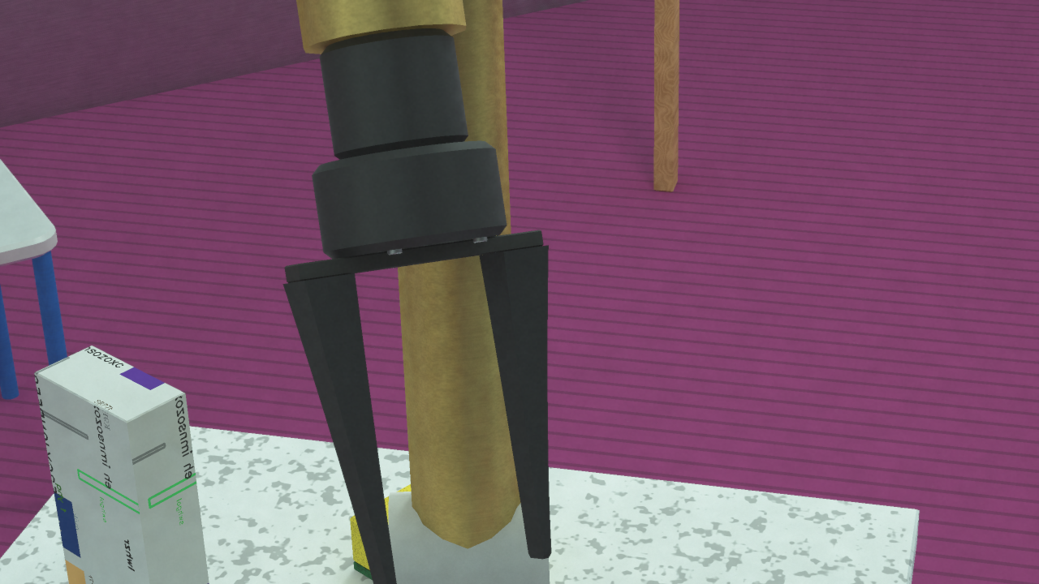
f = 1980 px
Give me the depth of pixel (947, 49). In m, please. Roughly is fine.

It's about 4.6 metres away.

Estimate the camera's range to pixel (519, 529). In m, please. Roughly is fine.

I'd estimate 1.0 metres.

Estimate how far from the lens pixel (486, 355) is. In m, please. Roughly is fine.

Its depth is about 1.0 metres.

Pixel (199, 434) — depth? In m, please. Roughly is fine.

Roughly 1.4 metres.

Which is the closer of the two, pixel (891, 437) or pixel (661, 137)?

Closer: pixel (891, 437)

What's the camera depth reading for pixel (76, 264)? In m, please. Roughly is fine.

It's roughly 3.7 metres from the lens.

